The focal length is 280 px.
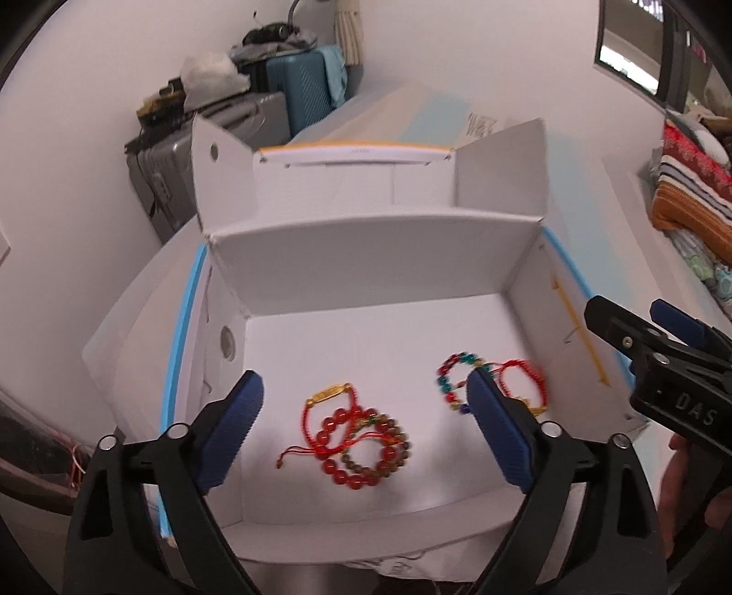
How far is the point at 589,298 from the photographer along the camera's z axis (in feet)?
0.63

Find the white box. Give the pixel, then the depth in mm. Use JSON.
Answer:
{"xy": [375, 256], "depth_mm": 262}

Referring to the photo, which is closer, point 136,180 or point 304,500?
point 304,500

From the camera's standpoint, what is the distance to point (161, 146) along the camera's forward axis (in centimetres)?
42.5

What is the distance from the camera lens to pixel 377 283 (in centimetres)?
29.1

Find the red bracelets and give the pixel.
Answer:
(357, 440)

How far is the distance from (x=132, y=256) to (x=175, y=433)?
0.85m

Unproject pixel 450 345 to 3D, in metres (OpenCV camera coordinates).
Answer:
(0.094, 0.048, 0.291)

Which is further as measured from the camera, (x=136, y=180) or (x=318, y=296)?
(x=136, y=180)

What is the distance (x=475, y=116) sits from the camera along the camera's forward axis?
808 millimetres

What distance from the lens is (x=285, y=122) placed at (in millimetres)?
715

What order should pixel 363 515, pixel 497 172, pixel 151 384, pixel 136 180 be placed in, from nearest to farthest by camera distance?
pixel 363 515 → pixel 151 384 → pixel 497 172 → pixel 136 180

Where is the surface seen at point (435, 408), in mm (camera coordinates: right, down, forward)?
(69, 102, 249)

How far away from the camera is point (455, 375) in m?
0.27

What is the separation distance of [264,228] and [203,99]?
0.62 metres

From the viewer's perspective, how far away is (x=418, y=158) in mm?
427

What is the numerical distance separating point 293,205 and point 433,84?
96.3 centimetres

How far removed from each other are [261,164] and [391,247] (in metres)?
0.29

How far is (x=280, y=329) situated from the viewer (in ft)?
0.98
